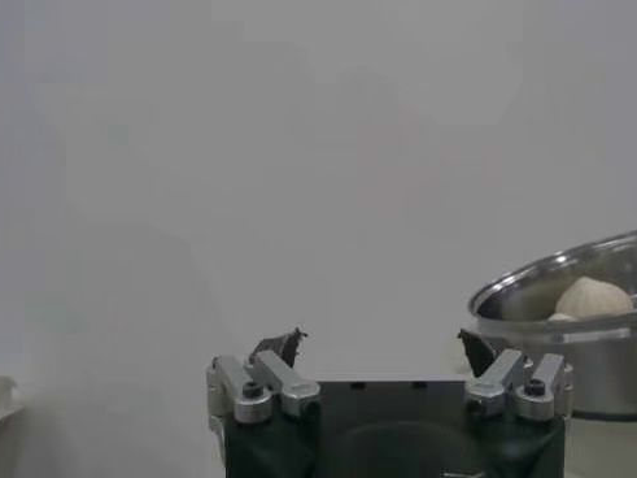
The distance from the camera to the spot at (86, 366) is 26.1 inches.
In this image, the depth of the spot at (107, 188) is roughly 25.6 inches.
The spot at (74, 361) appears at a camera distance of 26.1 inches.
